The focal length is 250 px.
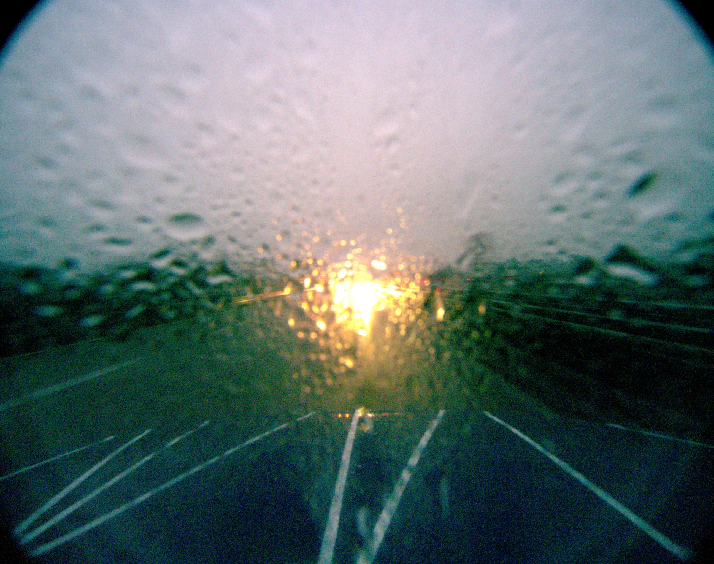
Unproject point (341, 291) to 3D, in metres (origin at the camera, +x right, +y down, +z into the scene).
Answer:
(-3.03, 1.19, 46.04)

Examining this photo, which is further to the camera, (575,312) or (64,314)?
(64,314)

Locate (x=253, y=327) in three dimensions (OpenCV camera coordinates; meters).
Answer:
(-4.05, 1.64, 9.63)

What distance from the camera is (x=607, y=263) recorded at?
3748 cm

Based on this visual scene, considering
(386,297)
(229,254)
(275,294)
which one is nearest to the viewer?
(386,297)

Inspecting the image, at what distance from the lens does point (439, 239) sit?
8.09m

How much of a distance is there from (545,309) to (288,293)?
1081 inches

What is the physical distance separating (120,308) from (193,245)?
13.6 metres

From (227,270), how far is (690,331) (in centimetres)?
3021

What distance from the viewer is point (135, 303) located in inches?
551

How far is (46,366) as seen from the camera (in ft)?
18.3

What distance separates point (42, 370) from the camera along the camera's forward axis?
212 inches

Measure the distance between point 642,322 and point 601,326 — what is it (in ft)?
3.71

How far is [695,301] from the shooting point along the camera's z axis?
12560 mm

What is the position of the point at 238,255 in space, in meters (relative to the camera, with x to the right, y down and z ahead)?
(-15.61, -3.85, 32.66)

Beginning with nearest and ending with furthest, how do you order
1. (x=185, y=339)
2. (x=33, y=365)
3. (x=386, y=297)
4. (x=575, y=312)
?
(x=575, y=312) → (x=33, y=365) → (x=185, y=339) → (x=386, y=297)

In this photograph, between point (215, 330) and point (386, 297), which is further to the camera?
point (386, 297)

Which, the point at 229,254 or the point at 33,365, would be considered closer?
the point at 33,365

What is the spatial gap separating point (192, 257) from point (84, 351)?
20.3 m

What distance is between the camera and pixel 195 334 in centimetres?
884

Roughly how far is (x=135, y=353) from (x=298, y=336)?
408cm

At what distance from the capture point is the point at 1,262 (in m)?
32.8

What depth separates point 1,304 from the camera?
34.3ft
